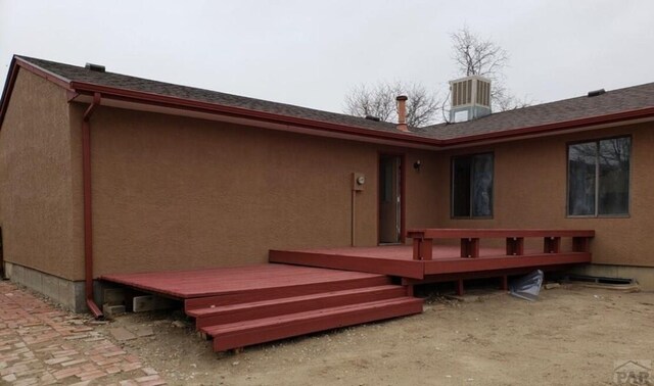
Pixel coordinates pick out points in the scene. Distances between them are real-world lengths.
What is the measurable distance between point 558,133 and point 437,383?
5886 millimetres

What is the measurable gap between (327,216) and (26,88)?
16.6 ft

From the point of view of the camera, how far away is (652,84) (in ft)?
29.0

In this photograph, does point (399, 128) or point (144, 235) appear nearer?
point (144, 235)

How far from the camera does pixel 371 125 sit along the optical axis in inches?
399

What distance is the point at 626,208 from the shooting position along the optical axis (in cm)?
730

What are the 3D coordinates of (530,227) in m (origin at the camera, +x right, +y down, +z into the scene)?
(3.65, 0.61, 8.48)

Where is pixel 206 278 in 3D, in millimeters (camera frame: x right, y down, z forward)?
(-1383, 983, 5453)

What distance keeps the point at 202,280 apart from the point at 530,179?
6082 mm

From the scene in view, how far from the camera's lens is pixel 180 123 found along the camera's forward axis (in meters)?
6.39

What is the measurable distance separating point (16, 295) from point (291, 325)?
494cm

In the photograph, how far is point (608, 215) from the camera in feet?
24.7

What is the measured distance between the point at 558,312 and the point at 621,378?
7.70 feet

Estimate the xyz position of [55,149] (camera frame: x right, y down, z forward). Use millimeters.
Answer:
(-3419, -547, 5965)

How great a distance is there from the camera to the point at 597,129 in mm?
7516

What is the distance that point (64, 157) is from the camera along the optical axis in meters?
5.66

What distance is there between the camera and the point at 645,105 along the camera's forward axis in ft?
23.2

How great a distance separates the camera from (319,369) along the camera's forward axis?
3.76m

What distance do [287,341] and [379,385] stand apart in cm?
120

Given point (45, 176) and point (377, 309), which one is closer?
point (377, 309)

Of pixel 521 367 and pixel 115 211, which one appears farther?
pixel 115 211

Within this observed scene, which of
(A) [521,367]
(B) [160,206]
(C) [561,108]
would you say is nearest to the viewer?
(A) [521,367]

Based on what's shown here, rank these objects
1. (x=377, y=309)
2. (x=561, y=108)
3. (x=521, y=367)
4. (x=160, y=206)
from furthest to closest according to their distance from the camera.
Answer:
(x=561, y=108), (x=160, y=206), (x=377, y=309), (x=521, y=367)
